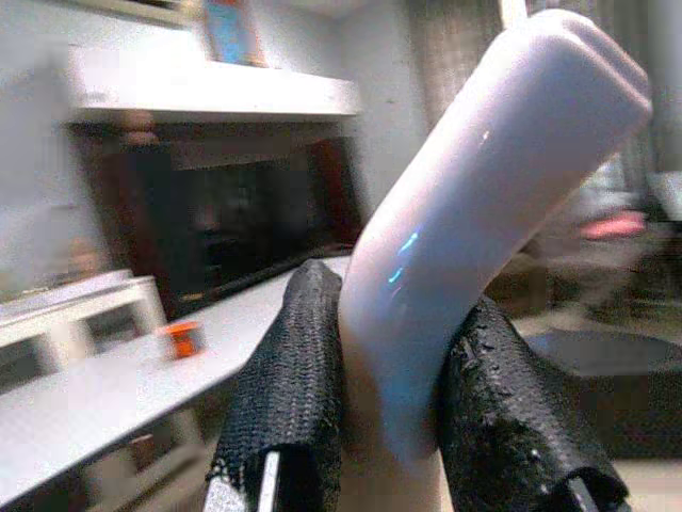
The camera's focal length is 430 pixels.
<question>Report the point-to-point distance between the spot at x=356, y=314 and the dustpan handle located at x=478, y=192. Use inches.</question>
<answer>1.1 inches.</answer>
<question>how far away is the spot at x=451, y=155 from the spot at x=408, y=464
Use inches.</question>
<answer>2.1 inches.</answer>
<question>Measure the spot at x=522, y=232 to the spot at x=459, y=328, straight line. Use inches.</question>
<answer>0.7 inches.</answer>
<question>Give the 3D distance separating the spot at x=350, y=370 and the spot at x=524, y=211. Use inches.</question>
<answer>1.5 inches.</answer>
